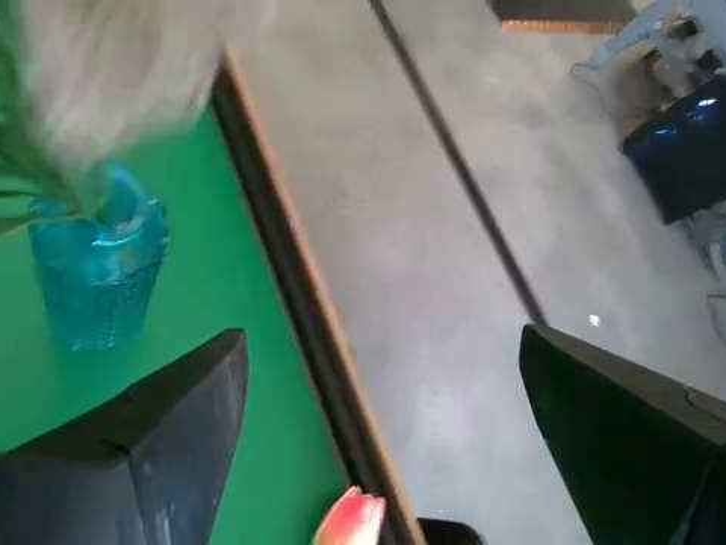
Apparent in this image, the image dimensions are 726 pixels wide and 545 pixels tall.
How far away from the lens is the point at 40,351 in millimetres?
259

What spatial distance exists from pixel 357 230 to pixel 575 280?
92.9 cm

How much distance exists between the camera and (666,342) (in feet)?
6.65

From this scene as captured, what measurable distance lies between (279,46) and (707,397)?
1.82 m

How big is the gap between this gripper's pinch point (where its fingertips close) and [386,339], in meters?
1.30

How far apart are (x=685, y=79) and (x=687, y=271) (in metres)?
1.18

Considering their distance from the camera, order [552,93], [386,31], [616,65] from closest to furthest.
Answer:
[386,31], [552,93], [616,65]

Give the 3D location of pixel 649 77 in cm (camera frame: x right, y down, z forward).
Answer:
(168.9, -114.9, 298.2)

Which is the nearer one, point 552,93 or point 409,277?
point 409,277

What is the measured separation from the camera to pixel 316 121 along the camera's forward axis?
161.1 cm

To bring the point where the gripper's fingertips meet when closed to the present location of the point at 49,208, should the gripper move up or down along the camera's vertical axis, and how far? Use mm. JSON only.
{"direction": "up", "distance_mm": 42}

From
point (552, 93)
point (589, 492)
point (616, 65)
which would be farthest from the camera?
point (616, 65)

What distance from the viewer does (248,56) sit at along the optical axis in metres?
1.58

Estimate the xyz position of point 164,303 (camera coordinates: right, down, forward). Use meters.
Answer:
(-0.127, 0.020, 0.303)

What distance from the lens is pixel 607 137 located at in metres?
2.48

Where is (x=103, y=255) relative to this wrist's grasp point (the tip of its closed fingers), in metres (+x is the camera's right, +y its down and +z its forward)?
(-0.102, -0.024, 0.069)

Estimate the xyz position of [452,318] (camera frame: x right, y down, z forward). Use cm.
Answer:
(27.7, 14.3, 154.9)

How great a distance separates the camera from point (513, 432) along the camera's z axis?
1.49 m

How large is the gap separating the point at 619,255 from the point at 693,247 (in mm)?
590

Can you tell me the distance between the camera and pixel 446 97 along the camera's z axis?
2.00m

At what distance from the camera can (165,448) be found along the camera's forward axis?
0.07 meters

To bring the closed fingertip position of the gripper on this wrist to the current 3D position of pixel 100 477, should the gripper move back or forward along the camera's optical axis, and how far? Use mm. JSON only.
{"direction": "back", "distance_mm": 60}

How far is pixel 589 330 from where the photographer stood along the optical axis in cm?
183.4

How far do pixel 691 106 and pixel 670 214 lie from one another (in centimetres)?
48.3

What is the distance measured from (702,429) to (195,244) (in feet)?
1.01

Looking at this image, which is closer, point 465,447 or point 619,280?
point 465,447

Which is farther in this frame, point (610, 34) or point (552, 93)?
point (610, 34)
